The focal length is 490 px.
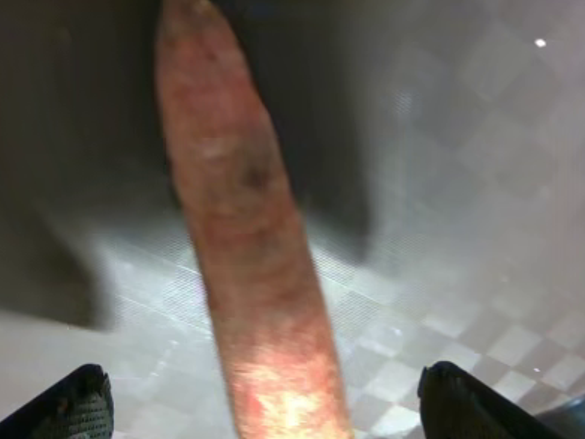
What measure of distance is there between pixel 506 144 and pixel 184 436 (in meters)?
0.106

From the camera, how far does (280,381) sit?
0.093 metres

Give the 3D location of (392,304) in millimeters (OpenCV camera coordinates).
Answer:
(24, 21, 121)

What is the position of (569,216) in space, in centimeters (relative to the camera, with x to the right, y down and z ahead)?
(6.6, -0.1, 12.1)

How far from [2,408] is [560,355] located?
0.149 m

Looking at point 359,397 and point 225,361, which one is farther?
point 359,397

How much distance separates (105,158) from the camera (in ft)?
0.291

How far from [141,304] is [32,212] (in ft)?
0.099

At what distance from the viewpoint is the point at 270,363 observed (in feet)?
0.298

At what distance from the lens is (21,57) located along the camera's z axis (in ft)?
0.256

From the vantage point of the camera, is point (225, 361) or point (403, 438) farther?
point (403, 438)

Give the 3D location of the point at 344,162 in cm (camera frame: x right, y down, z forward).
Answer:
(1.1, -1.2, 10.1)

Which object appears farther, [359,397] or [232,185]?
[359,397]

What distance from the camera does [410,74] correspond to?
0.313 feet

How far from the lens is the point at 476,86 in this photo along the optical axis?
10.0 centimetres

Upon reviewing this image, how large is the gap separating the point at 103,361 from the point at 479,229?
0.093m

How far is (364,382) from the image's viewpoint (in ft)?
0.432

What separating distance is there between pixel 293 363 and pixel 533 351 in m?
0.084

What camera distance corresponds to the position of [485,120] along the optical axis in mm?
104

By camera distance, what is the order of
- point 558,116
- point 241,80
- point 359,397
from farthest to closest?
point 359,397 → point 558,116 → point 241,80

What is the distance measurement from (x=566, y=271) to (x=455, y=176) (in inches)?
1.84

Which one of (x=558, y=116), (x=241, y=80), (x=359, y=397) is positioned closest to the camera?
(x=241, y=80)

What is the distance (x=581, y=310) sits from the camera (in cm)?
13.7
